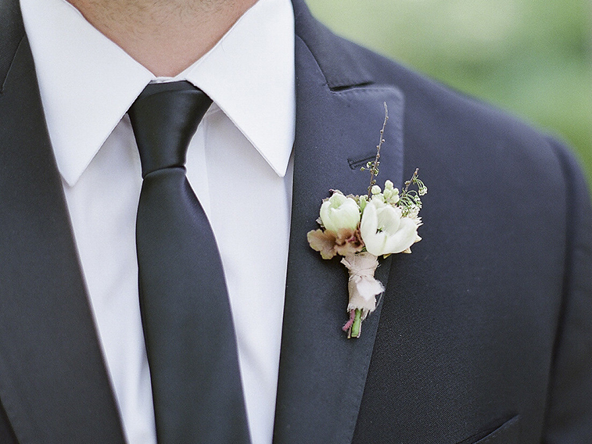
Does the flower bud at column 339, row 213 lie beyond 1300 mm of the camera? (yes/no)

No.

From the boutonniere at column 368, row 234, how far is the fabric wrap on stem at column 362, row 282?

Approximately 27 mm.

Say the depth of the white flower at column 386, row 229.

Approximately 655 mm.

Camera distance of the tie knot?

Approximately 636 mm.

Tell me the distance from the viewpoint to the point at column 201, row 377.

Approximately 619 mm.

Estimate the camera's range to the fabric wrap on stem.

Approximately 653 mm.

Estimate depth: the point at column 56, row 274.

Approximately 609 mm.

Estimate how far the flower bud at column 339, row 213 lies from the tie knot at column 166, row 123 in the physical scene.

Approximately 107 mm.

